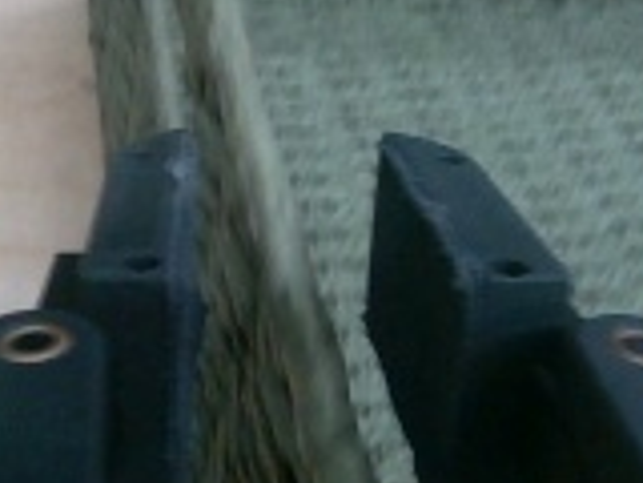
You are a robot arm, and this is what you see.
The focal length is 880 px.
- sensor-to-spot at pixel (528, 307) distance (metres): 0.081
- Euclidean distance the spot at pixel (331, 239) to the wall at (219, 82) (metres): 0.134
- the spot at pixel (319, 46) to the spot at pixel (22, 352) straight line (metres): 0.241
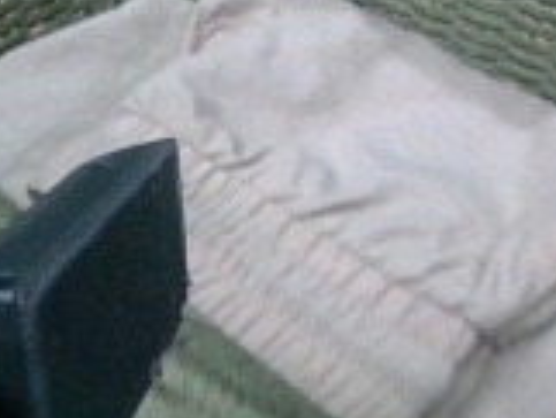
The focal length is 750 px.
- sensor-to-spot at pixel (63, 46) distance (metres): 0.353
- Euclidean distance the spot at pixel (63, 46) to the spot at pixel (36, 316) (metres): 0.306
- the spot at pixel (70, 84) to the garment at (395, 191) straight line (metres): 0.154
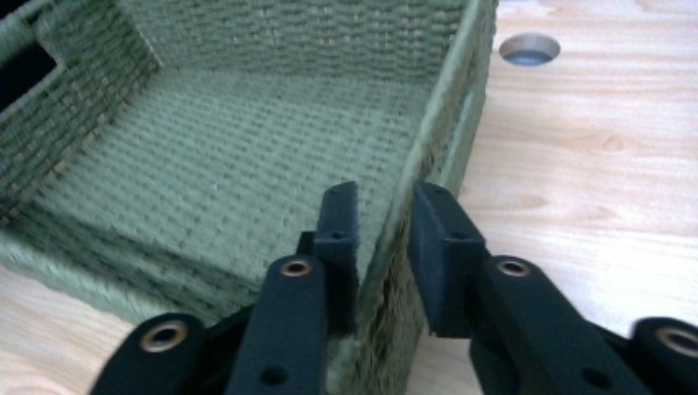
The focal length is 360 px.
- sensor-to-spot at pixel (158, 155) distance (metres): 0.323
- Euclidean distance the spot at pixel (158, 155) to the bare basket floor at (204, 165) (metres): 0.052
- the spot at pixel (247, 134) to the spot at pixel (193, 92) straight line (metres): 0.101
